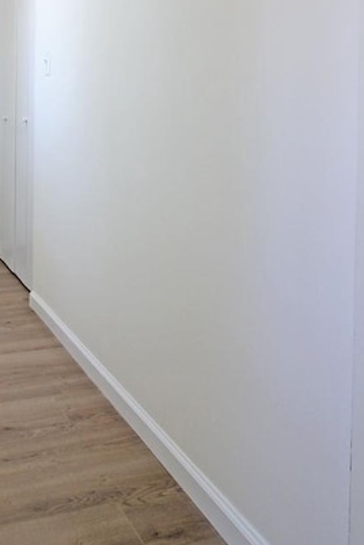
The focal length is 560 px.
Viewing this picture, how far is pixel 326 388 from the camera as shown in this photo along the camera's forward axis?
1.32 metres

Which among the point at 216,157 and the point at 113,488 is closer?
the point at 216,157

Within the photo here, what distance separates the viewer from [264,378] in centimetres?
150

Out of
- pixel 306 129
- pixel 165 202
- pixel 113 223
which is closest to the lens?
pixel 306 129

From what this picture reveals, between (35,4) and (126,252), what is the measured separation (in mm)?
1727

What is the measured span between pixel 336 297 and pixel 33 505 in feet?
3.62

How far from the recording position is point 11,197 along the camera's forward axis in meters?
3.81

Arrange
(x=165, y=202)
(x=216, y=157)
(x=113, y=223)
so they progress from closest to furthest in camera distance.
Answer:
1. (x=216, y=157)
2. (x=165, y=202)
3. (x=113, y=223)

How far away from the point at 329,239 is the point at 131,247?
3.24ft

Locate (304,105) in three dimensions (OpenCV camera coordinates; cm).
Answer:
(27, -37, 123)

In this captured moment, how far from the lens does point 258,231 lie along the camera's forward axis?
1435 mm

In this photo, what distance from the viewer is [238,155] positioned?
1460mm

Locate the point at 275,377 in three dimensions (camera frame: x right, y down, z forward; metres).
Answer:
(0.21, 0.22, 1.47)

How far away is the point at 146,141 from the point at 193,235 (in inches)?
16.3

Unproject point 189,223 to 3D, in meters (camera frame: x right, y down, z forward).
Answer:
(0.02, -0.16, 1.71)

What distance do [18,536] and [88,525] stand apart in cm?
19

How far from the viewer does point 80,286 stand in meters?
2.61

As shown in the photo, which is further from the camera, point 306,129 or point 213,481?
point 213,481

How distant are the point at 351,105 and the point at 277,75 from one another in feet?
0.76

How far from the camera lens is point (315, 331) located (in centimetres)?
132

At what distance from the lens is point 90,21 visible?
7.24ft

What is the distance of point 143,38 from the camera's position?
182 centimetres

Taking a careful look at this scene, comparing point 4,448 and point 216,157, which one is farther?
point 4,448
